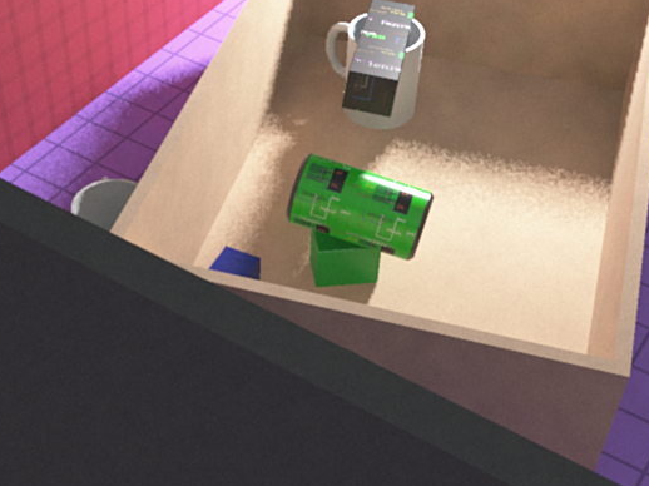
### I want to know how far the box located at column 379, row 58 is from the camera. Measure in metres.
1.072 m.

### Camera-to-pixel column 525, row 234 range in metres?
1.150 m.

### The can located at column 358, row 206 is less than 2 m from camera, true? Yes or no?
Yes.

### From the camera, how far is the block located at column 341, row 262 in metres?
1.063 m.

